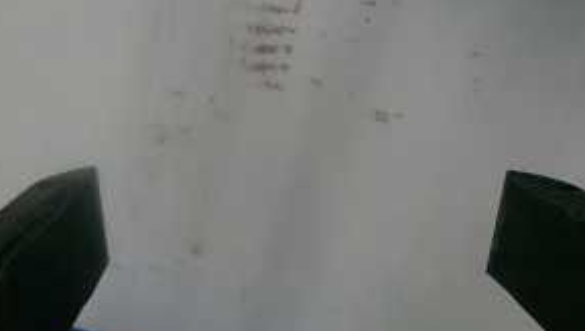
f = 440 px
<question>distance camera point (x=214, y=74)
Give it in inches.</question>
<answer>10.7 inches.</answer>
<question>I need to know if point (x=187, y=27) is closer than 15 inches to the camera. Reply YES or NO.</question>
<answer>YES.</answer>
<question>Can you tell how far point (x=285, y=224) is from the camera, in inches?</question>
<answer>10.9 inches.</answer>
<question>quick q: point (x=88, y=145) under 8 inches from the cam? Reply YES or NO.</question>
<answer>NO.</answer>
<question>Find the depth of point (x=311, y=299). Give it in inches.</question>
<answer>11.1 inches.</answer>
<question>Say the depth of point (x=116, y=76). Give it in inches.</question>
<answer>10.9 inches.</answer>
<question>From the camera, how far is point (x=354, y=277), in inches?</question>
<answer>10.9 inches.</answer>
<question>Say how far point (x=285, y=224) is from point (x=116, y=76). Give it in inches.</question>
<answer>5.7 inches.</answer>
